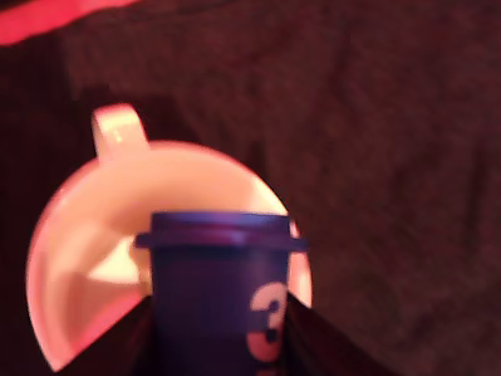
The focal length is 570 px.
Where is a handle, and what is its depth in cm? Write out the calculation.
Pixel: (118, 130)
Edge pixels: (95, 137), (140, 123)
Size in pixels = sqrt((140 - 95)^2 + (137 - 123)^2) = 47 px
Physical size ≈ 1.6 cm
Depth = focal length * physical size / size in pixels = 570 * 1.6 / 47 = 19.4 cm
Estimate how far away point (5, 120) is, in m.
0.251
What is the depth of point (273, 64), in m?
0.281
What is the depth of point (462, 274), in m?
0.255
